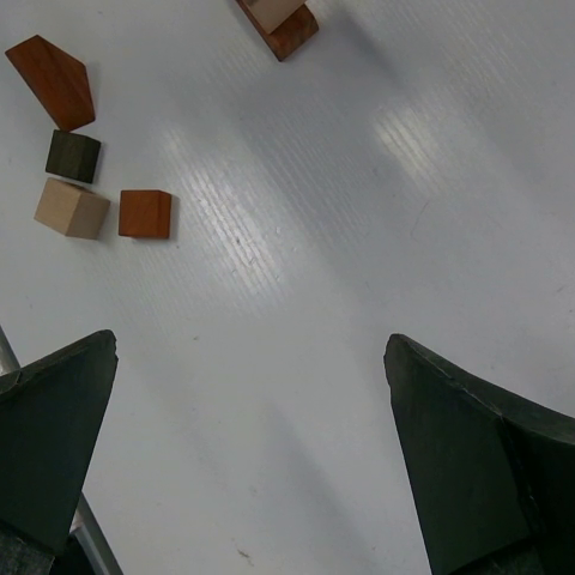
[request] Should the camera swing right or left to bring the dark cube at 73,152 toward the centre of the view?
[reply] left
[request] If this photo were flipped left to right, which half would the dark cube at 73,152 appear in, left or right?
[reply] right
